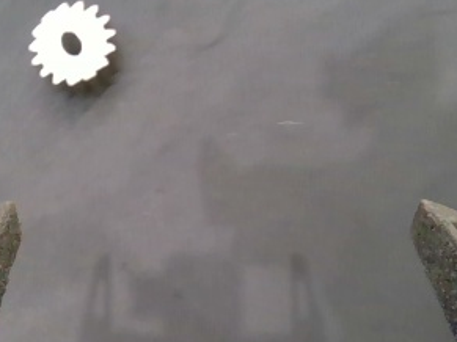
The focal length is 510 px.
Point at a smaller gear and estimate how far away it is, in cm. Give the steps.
Location: (73, 46)
Endpoints: (73, 5), (73, 88)
Span in the image = 88 − 5 = 83 px
Physical span ≈ 4.3 cm
Depth = focal length × physical span ÷ span in the image = 510 × 4.3 ÷ 83 = 26.4 cm
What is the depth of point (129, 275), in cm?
28.3
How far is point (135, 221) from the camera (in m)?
0.283
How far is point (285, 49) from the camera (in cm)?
27.9
